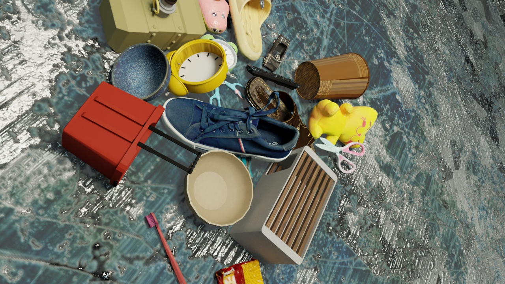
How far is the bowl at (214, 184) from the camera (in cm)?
73.6
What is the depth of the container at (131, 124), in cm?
62.5
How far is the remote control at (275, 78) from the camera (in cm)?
91.8
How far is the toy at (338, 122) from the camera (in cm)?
98.8
